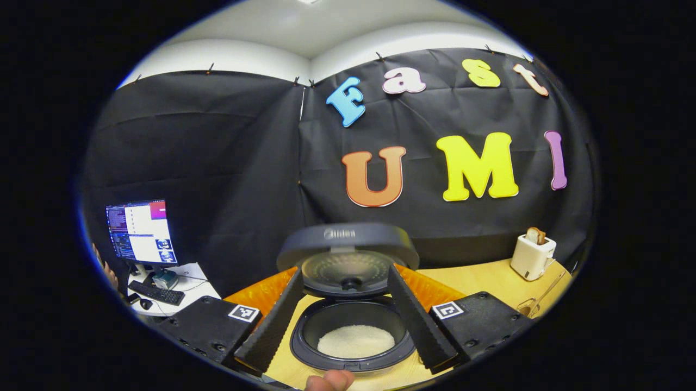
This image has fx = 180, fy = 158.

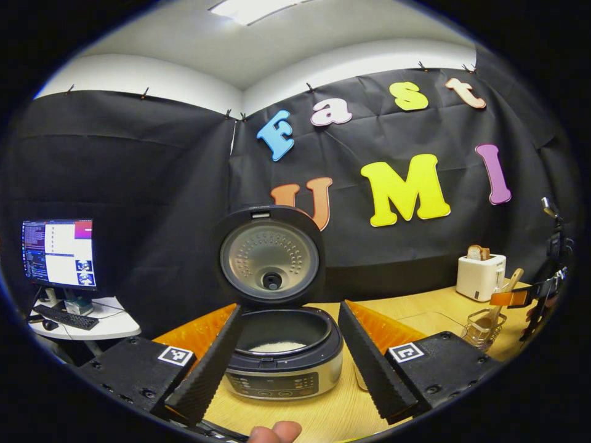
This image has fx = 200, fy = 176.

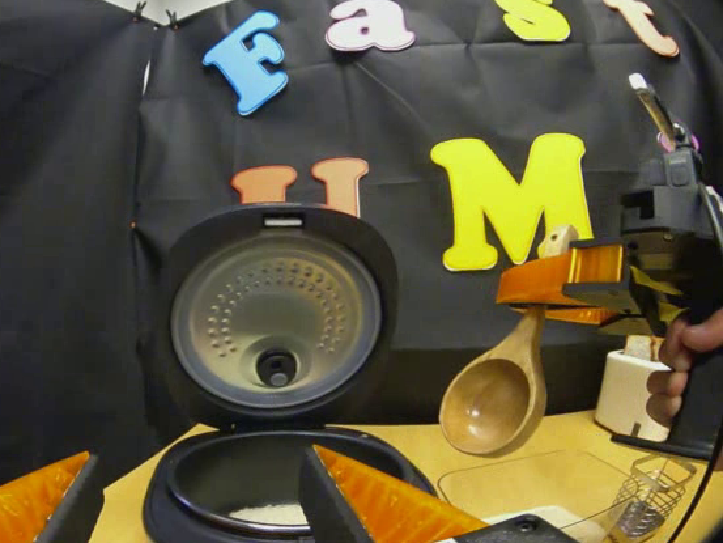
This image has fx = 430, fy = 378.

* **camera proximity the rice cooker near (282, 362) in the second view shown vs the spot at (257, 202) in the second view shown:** The rice cooker near (282, 362) in the second view shown.
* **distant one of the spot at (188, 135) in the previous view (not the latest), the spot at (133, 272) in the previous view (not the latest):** The spot at (188, 135) in the previous view (not the latest).
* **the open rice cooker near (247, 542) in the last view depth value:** 202 mm.
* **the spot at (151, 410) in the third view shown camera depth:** 904 mm.
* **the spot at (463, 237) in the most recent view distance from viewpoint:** 814 mm.
